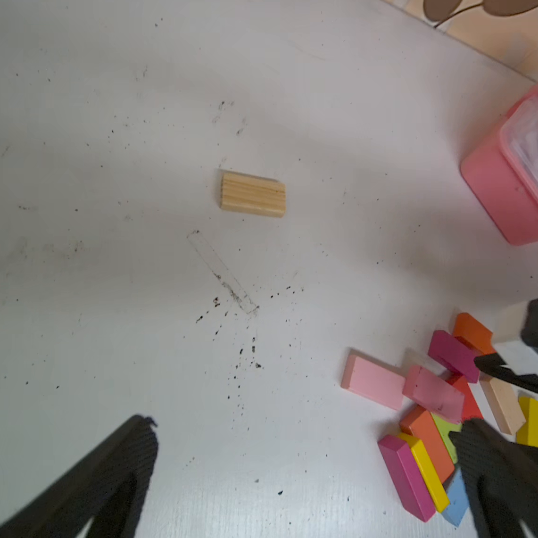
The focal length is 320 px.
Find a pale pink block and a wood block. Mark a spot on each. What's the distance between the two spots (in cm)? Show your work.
Pale pink block: at (368, 379), depth ≈ 29.3 cm
Wood block: at (252, 194), depth ≈ 29.2 cm
Difference across the image ≈ 19.4 cm
Depth difference = 29.3 − 29.2 = 0.1 cm
Distance = √(difference across the image² + depth difference²) = √(19.4² + 0.1²) = 19.4 cm
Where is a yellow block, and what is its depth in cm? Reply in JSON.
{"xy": [425, 464], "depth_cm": 28.0}
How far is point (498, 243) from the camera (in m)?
0.436
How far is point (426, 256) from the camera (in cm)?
37.7
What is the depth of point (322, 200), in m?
0.338
